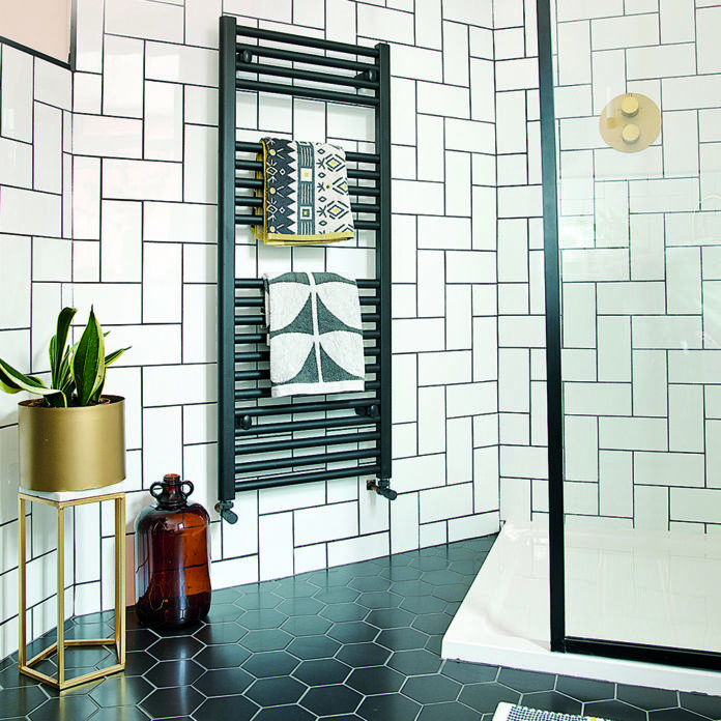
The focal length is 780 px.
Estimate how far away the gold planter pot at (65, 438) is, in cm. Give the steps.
Opposite edges: (18, 444), (125, 444)
True size ≈ 22.1 cm
Size in the image = 125 − 18 = 107 px
Depth = focal length × true size ÷ size in the image = 780 × 22.1 ÷ 107 = 161.1 cm
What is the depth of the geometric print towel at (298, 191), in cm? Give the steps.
Opposite edges: (304, 141), (304, 245)
True size ≈ 28.3 cm
Size in the image = 245 − 141 = 104 px
Depth = focal length × true size ÷ size in the image = 780 × 28.3 ÷ 104 = 212.2 cm
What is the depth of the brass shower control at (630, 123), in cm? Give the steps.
Opposite edges: (599, 122), (661, 122)
True size ≈ 13.1 cm
Size in the image = 661 − 599 = 62 px
Depth = focal length × true size ÷ size in the image = 780 × 13.1 ÷ 62 = 164.8 cm
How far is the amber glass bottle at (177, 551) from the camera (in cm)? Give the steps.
Opposite edges: (169, 474), (174, 628)
True size ≈ 38.0 cm
Size in the image = √((174 − 169)² + (628 − 474)²) = 154 px
Depth = focal length × true size ÷ size in the image = 780 × 38.0 ÷ 154 = 192.5 cm
